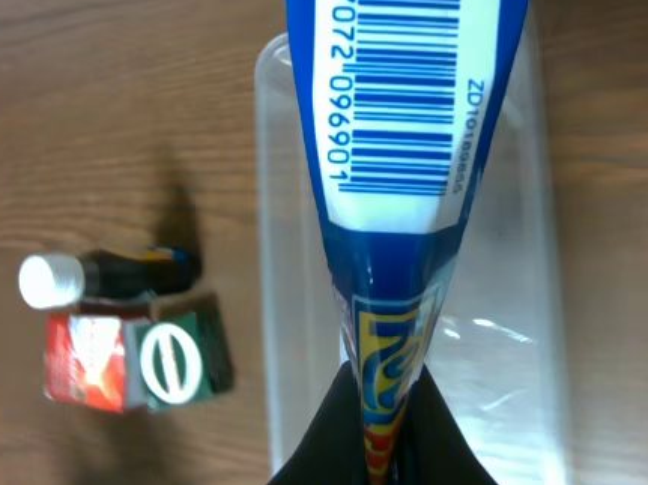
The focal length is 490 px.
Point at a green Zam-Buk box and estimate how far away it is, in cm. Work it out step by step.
Pixel: (185, 370)
Edges: (141, 368), (226, 349)
Span in the image = √((226 − 141)² + (368 − 349)²) = 87 px
Actual span ≈ 6.5 cm
Distance = focal length × actual span ÷ span in the image = 490 × 6.5 ÷ 87 = 36.6 cm
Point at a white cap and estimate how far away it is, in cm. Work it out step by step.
Pixel: (51, 272)
Edges: (51, 254), (51, 307)
Span in the image = 307 − 254 = 53 px
Actual span ≈ 3.1 cm
Distance = focal length × actual span ÷ span in the image = 490 × 3.1 ÷ 53 = 28.7 cm
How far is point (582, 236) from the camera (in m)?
0.275
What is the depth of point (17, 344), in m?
0.454
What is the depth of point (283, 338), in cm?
34.6
